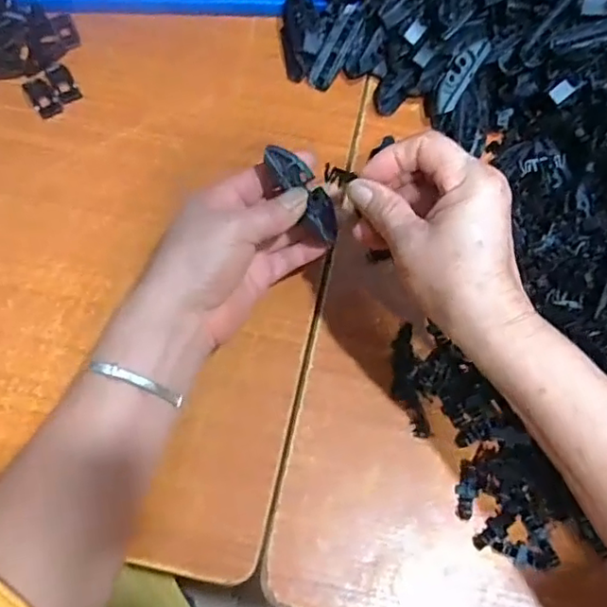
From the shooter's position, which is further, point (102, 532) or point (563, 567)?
point (563, 567)

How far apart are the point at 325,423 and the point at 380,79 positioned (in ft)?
1.008

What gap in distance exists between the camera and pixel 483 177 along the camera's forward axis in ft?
1.044

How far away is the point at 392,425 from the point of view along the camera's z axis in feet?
1.334

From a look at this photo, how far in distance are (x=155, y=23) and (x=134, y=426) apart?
397 millimetres

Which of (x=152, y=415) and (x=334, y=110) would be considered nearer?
(x=152, y=415)

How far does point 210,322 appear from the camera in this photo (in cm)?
35.5

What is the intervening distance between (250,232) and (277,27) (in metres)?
0.294

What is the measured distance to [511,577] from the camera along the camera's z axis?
0.371m

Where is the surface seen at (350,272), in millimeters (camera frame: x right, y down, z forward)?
(35, -23, 452)

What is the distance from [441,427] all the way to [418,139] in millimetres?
190

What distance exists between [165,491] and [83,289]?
156mm

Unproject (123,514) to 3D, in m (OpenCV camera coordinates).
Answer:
(-0.093, 0.109, 0.315)

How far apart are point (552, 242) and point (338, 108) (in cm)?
21.1

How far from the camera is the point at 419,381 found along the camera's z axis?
41.8cm

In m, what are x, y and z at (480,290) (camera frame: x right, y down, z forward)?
(0.090, -0.006, 0.310)

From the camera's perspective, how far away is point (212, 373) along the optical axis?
0.416 metres

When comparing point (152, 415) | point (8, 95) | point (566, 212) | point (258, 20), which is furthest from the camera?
point (258, 20)

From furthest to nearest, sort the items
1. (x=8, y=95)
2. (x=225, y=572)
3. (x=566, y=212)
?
(x=8, y=95) → (x=566, y=212) → (x=225, y=572)

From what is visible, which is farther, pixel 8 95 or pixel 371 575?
pixel 8 95

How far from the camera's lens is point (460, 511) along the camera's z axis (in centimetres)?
38.3

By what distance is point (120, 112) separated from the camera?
50.5 centimetres

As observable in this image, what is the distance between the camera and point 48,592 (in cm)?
27.6
